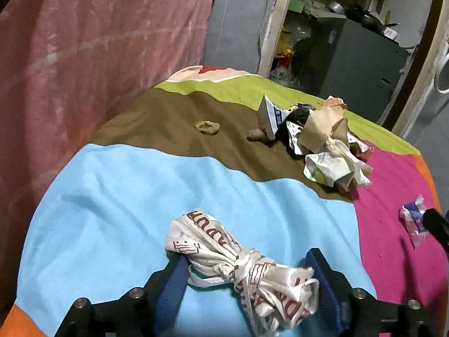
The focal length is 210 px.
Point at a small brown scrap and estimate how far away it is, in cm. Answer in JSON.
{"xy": [207, 127], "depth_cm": 19.6}
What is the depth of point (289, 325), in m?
0.08
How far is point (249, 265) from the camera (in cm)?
9.4
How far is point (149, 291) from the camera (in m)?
0.07
